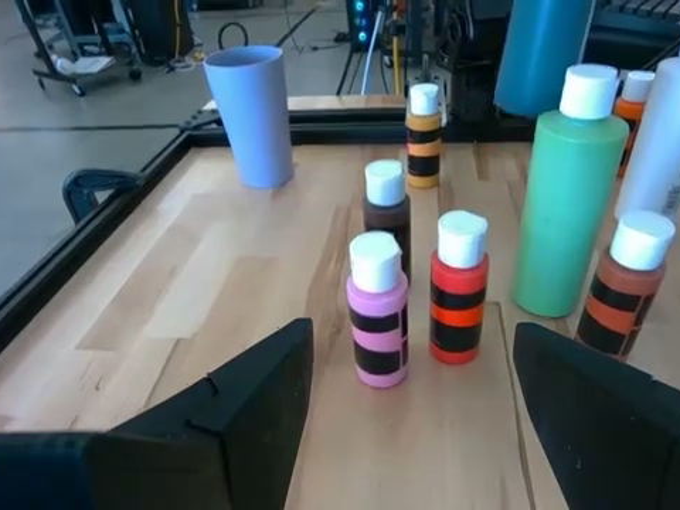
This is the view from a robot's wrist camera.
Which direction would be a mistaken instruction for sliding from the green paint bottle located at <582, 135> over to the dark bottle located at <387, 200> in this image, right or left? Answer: Right
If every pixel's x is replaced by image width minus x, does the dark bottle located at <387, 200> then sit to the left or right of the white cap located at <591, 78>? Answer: Right
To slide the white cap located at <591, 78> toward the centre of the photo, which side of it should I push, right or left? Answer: Right
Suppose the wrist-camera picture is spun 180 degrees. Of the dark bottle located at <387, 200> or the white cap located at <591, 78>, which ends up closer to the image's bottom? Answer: The white cap
